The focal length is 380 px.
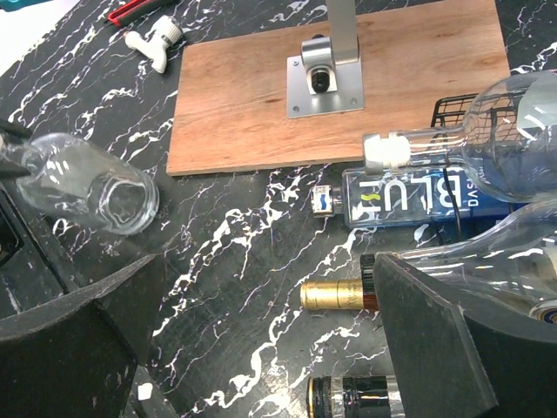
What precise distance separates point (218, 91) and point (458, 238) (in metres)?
0.37

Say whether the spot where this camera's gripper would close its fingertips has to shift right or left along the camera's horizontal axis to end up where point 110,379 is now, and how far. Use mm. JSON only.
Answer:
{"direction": "left", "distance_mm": 41}

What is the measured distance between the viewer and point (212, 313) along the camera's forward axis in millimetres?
449

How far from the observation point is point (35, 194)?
36.6cm

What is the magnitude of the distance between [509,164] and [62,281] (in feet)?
1.81

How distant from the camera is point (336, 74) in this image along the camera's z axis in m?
0.49

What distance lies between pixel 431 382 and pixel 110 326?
85 mm

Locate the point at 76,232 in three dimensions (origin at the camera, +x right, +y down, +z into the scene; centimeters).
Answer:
(-29.3, 3.3, 54.1)

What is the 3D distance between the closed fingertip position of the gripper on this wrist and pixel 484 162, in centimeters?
20.1

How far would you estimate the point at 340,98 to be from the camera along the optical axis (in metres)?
0.49

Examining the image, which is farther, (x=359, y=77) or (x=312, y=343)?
(x=359, y=77)

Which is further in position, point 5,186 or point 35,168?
point 5,186

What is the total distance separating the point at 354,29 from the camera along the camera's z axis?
1.330ft

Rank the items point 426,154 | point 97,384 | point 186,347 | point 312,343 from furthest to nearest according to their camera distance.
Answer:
point 186,347
point 312,343
point 426,154
point 97,384

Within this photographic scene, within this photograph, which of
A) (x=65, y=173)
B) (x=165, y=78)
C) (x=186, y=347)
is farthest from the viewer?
(x=165, y=78)

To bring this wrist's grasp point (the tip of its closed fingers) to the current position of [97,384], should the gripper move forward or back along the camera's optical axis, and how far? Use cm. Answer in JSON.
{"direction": "back", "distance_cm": 5.7}

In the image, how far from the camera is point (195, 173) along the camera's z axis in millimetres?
515

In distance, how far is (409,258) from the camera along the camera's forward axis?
258 mm

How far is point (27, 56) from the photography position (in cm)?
70.8

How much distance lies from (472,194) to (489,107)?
0.11 metres

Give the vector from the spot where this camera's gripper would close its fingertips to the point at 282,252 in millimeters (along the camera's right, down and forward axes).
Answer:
(8, 31, 305)

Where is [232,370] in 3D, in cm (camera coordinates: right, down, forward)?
(-5.1, 18.2, 42.2)

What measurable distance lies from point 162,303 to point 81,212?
0.487ft

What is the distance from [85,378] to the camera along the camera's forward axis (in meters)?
0.09

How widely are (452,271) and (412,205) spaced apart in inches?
4.80

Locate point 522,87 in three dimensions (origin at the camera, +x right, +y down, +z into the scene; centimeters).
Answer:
(16.3, -8.1, 25.1)
